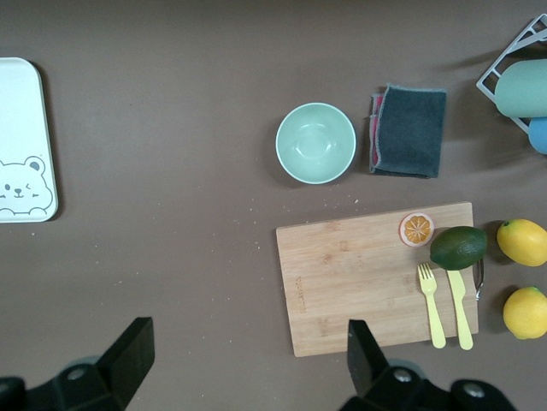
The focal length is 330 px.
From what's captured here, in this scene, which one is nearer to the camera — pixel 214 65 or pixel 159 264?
pixel 214 65

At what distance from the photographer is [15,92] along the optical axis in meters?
0.535

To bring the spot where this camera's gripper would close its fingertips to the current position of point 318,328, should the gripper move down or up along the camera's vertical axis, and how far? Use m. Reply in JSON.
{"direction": "down", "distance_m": 0.153}

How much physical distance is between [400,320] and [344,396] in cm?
18.3

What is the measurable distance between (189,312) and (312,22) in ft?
1.744

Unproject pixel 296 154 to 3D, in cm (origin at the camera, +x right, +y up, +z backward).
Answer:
(3.3, 8.4, -53.3)

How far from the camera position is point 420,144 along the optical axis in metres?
0.526

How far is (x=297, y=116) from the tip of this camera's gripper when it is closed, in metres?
0.393

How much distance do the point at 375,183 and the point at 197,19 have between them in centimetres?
39.1

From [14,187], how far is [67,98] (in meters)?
0.180

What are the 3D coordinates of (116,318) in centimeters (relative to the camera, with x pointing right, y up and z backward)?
(-29.0, -20.4, -59.8)

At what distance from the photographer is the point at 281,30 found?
1.712 feet

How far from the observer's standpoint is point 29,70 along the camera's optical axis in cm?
52.7

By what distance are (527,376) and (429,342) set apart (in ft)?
0.634

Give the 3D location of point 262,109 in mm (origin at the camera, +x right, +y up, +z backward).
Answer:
(-21, 159, -539)

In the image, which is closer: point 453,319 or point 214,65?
point 214,65

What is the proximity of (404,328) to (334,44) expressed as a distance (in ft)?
1.616

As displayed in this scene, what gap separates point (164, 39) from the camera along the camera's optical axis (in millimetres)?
527

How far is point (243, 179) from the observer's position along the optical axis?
0.557 m

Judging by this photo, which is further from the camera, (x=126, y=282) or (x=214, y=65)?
(x=126, y=282)

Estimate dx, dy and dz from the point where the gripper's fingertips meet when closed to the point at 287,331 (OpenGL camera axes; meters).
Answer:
(0.032, -0.165, -0.431)

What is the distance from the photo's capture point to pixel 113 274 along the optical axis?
58.6 cm

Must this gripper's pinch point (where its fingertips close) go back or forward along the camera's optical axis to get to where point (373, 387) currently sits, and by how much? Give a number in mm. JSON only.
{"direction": "back", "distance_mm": 63}

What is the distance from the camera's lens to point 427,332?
57.7cm

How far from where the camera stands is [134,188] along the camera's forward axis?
0.562m
